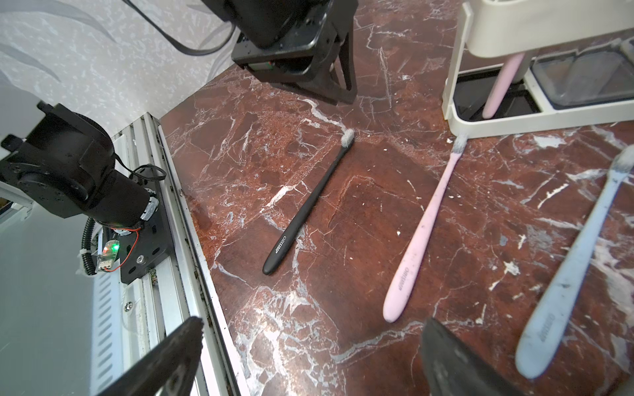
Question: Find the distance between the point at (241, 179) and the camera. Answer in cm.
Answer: Close to 31.3 cm.

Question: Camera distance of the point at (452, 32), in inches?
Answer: Around 12.8 in.

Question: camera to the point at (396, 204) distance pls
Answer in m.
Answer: Depth: 0.222 m.

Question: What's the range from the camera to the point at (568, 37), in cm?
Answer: It's roughly 15.2 cm from the lens.

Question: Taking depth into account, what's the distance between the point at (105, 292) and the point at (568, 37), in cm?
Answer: Approximately 50.3 cm.

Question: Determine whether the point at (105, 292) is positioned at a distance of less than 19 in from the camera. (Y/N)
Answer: Y

